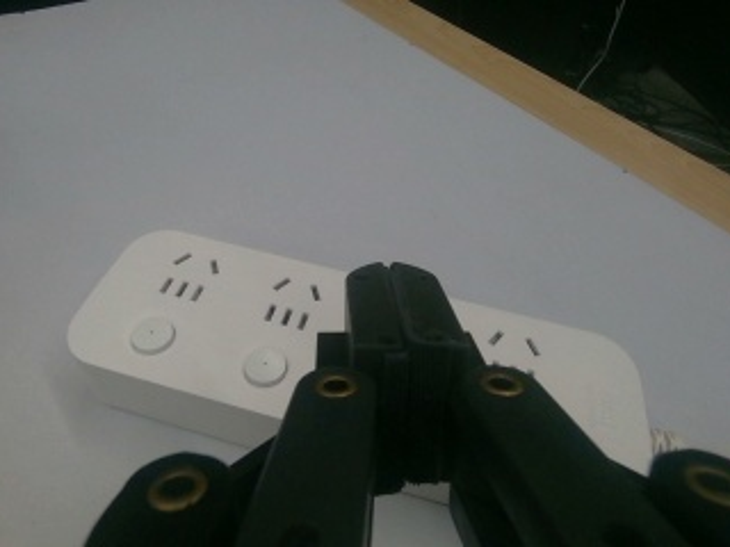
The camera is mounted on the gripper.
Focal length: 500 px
Input: Which is further off, the surface at (238, 210) or the surface at (498, 329)?
Output: the surface at (238, 210)
Input: I want to know how far the round switch button near (265, 368) is from the camera. Use centimetres.
Output: approximately 16.6 cm
Input: ok so the surface at (256, 185) and the surface at (532, 151), which one is further away from the camera in this shot
Output: the surface at (532, 151)
Input: Work out how far the surface at (375, 441) is from the camera's viewpoint. Use centimetres.
Output: approximately 6.4 cm
